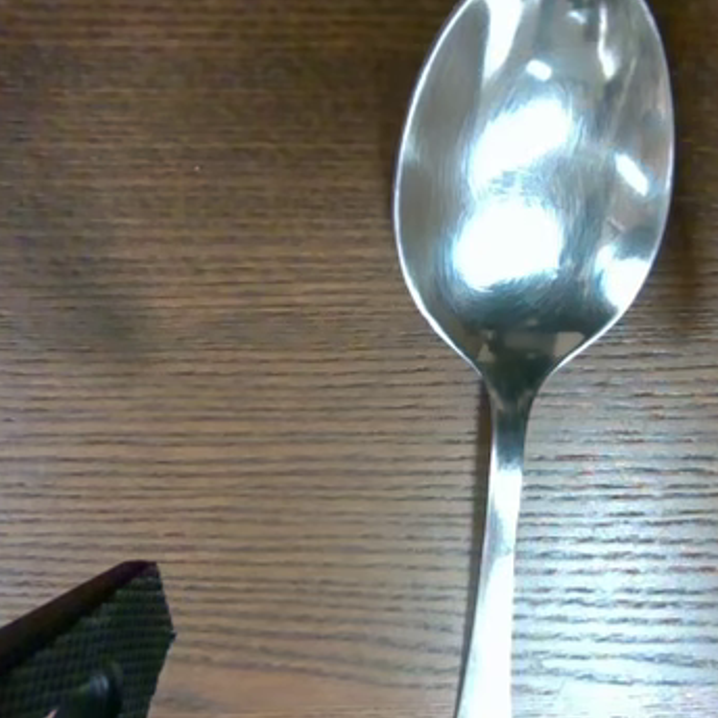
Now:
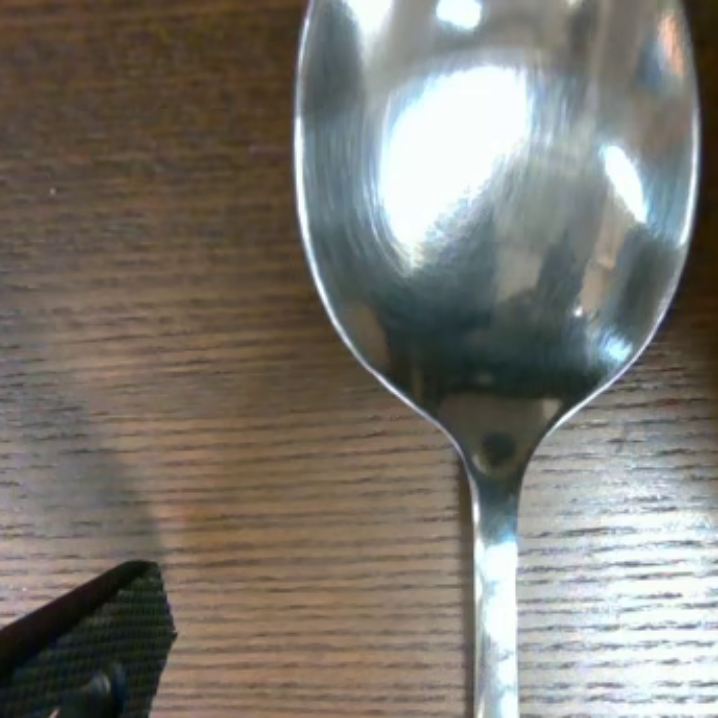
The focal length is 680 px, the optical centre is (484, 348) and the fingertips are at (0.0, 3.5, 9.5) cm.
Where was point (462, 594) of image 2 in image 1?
[474, 505]
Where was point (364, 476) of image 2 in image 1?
[406, 404]
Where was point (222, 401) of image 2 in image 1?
[303, 338]
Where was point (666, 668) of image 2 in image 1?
[628, 577]
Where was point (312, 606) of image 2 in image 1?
[352, 512]
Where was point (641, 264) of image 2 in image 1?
[638, 231]
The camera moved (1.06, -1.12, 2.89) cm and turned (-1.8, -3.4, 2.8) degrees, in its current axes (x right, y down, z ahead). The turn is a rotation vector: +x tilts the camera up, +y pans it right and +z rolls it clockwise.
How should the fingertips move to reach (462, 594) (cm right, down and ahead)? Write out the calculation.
In image 1: (474, 505)
Lens distortion: small
With the camera's turn undone = (474, 505) rotated by (1.8, 3.4, -2.8) degrees = (521, 482)
Shift in y = 482 − 594 = -112 px
Pixels from centre = 482 − 348 = 134 px
Depth = (focal length × move down − pixels from centre × move ahead) / shift = (680 × (-1.12) − 134 × 2.89) / (-112) = (-761.6 − 387.26) / (-112) = -1148.86 / (-112) = 10.3 cm
Right of the camera = (x − centre x) × depth / focal length = (462 − 484) × 10.3 / 680 = -0.3 cm
Down from the camera = (y − centre y) × depth / focal length = (594 − 348) × 10.3 / 680 = 3.7 cm
Offset = (right, down, depth) − fingertips = (-0.3, 3.7, 10.3) − (0.0, 3.5, 9.5) = (-0.3, 0.2, 0.8) cm
If I closed now, would that point be between the fingertips? maybe
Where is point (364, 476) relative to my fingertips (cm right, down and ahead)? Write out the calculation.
In image 1: (406, 404)
Lens distortion: small
With the camera's turn undone = (406, 404) rotated by (1.8, 3.4, -2.8) degrees = (449, 385)
Shift in y = 385 − 476 = -91 px
Pixels from centre = 385 − 348 = 37 px
Depth = (focal length × move down − pixels from centre × move ahead) / shift = (680 × (-1.12) − 37 × 2.89) / (-91) = (-761.6 − 106.93) / (-91) = -868.53 / (-91) = 9.5 cm
Right of the camera = (x − centre x) × depth / focal length = (364 − 484) × 9.5 / 680 = -1.7 cm
Down from the camera = (y − centre y) × depth / focal length = (476 − 348) × 9.5 / 680 = 1.8 cm
Offset = (right, down, depth) − fingertips = (-1.7, 1.8, 9.5) − (0.0, 3.5, 9.5) = (-1.7, -1.7, 0.0) cm
If I closed now, would that point be between the fingertips? maybe
